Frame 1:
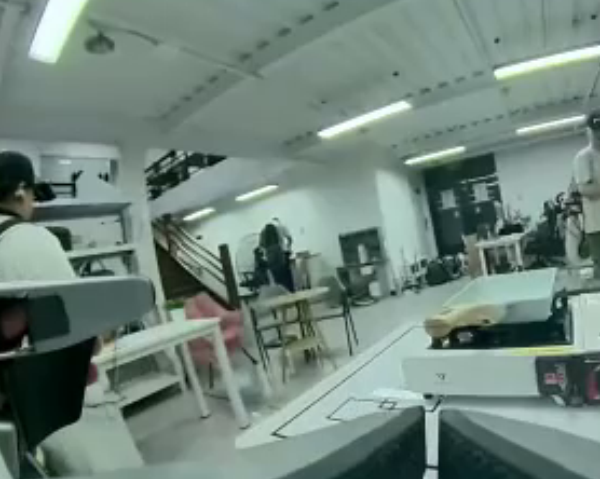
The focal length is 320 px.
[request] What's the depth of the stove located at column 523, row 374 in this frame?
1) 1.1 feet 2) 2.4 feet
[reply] 1
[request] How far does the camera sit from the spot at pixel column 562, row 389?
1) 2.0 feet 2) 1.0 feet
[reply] 2
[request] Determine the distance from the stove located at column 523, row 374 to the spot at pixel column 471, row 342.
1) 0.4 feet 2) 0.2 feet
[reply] 1
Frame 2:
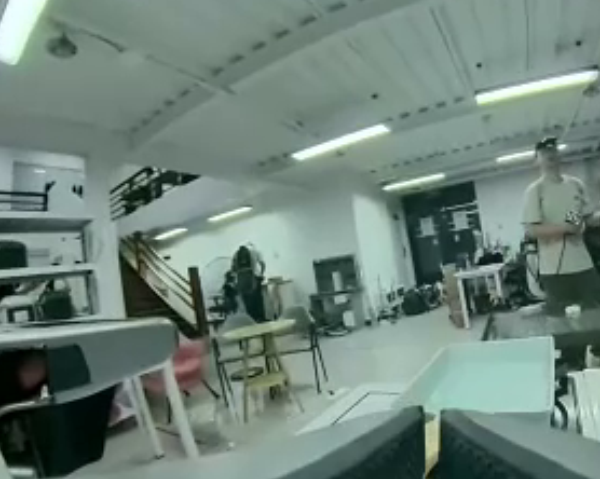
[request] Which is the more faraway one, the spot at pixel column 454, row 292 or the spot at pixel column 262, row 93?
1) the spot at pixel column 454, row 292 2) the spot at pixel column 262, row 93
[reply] 1
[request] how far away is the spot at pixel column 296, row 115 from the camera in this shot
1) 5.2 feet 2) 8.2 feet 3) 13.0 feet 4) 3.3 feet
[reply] 3
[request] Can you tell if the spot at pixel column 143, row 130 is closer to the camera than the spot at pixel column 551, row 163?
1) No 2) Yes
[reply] 1
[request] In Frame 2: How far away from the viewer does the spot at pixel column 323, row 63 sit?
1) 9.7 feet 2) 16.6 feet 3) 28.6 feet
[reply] 1
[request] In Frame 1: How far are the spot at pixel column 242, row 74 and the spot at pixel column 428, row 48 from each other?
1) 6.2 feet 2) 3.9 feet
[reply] 1
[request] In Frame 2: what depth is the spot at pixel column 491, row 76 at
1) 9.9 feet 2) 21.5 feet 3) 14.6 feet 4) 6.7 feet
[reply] 1
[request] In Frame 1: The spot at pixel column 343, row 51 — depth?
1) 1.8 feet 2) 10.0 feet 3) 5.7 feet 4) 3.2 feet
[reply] 2
